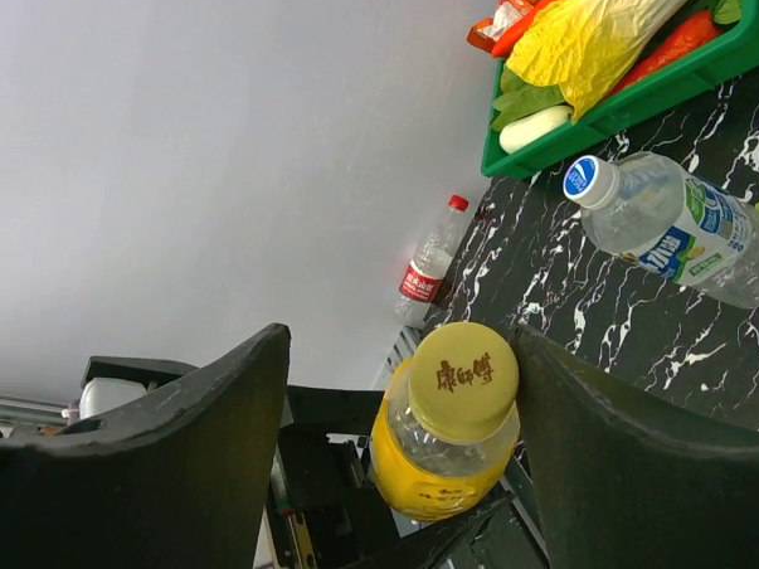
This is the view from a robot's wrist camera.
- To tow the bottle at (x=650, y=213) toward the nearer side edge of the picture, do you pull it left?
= no
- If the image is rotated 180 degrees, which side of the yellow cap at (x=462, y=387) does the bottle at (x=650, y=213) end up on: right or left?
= left
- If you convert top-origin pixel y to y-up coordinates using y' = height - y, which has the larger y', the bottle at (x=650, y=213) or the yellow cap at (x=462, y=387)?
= the bottle
